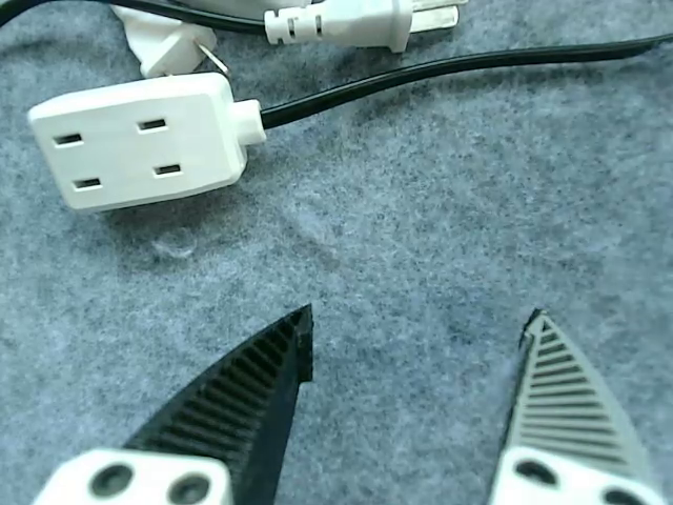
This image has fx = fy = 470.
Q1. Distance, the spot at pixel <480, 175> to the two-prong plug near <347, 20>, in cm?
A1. ~7.4 cm

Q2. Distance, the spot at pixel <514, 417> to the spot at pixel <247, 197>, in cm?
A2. ~13.3 cm

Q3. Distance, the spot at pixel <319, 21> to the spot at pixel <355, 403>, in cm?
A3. ~14.0 cm

